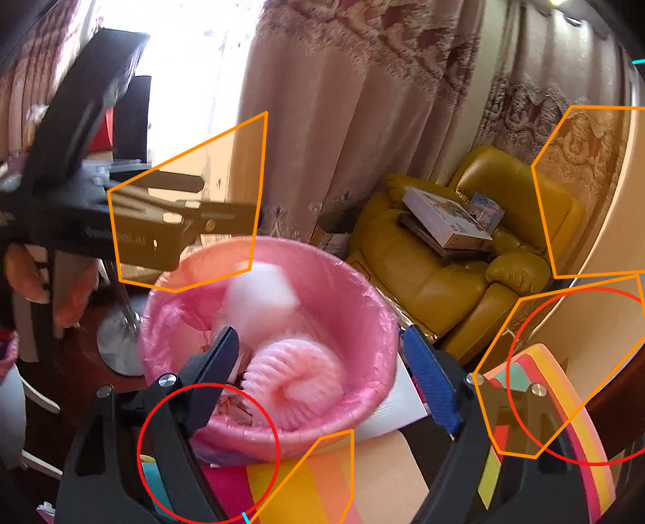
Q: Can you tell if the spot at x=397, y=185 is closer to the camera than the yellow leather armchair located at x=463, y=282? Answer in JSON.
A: {"estimate": false}
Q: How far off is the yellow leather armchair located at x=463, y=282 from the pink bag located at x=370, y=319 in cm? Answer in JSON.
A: {"estimate_cm": 68.2}
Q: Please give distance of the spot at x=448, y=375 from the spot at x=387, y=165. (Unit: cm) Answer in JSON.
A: {"estimate_cm": 131.0}
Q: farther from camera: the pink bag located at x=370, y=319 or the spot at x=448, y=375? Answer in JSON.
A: {"estimate": "pink bag located at x=370, y=319"}
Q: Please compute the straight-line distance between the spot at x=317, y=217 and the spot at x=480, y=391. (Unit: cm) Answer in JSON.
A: {"estimate_cm": 112.2}
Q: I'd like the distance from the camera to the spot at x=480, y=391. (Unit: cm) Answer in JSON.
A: {"estimate_cm": 6.6}
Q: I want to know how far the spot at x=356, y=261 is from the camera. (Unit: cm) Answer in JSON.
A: {"estimate_cm": 114.0}
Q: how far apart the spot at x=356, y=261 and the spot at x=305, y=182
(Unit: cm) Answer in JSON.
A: {"estimate_cm": 42.2}
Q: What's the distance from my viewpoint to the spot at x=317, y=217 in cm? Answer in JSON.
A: {"estimate_cm": 115.3}
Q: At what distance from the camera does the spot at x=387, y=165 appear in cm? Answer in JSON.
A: {"estimate_cm": 122.1}
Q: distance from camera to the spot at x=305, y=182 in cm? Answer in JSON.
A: {"estimate_cm": 99.8}
